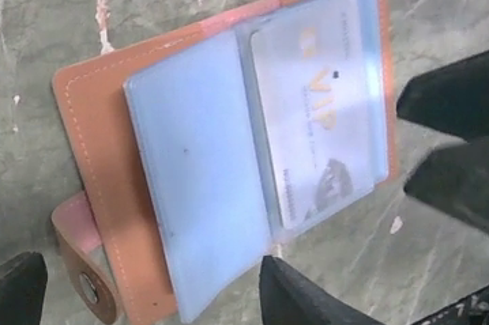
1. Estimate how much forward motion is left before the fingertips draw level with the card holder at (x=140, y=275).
For the fingertips to be even with the card holder at (x=140, y=275), the arm must advance 0.03 metres.
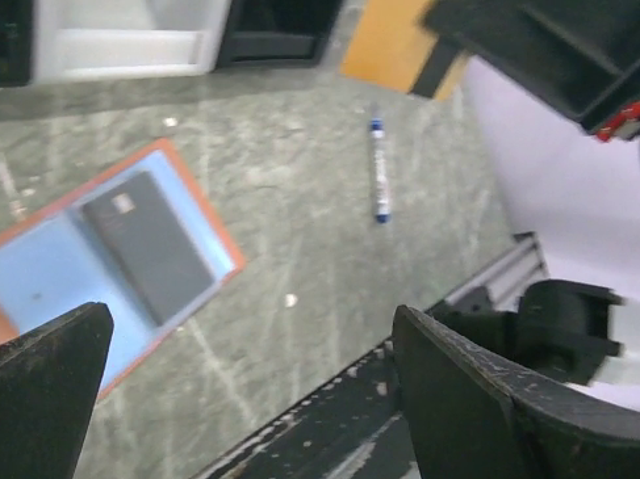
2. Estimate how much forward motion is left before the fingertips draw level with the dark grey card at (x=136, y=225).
For the fingertips to be even with the dark grey card at (x=136, y=225), the arm must advance 0.13 metres.
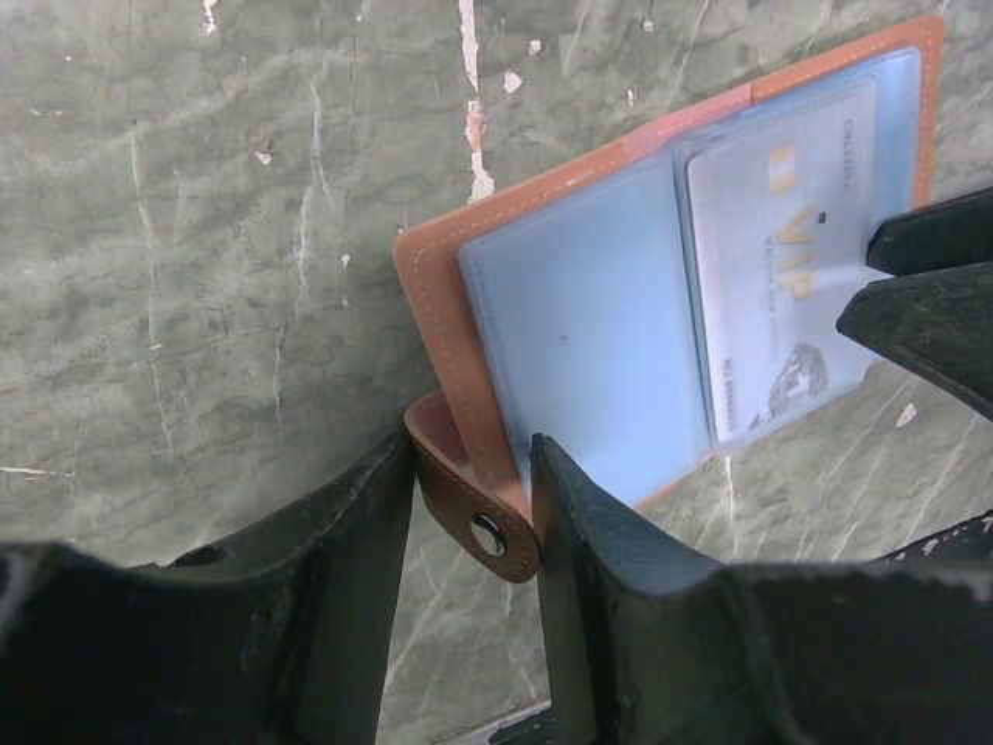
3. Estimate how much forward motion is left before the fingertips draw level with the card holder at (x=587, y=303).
For the fingertips to be even with the card holder at (x=587, y=303), the arm must advance 0.02 metres.
